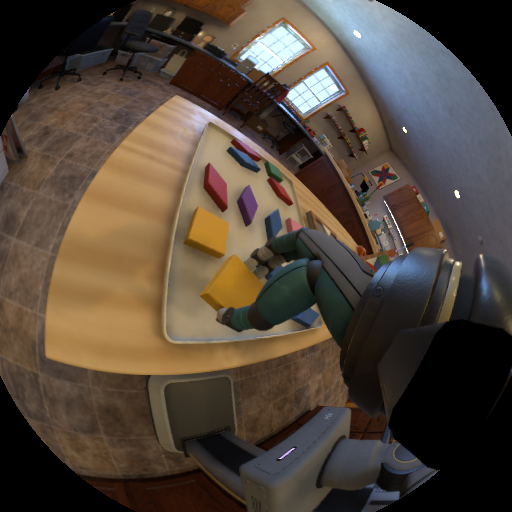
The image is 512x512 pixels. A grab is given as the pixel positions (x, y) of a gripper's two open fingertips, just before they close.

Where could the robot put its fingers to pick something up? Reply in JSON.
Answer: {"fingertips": [[192, 181], [231, 193]]}

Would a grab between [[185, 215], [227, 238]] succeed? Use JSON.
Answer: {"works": true}

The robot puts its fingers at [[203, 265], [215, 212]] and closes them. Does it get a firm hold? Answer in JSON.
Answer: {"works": true}

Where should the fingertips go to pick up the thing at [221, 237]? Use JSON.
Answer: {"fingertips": [[181, 222], [228, 245]]}

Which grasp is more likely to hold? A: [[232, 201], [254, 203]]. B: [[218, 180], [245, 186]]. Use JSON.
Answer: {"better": "A", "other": "slips"}

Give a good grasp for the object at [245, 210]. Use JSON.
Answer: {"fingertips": [[239, 183], [255, 222]]}

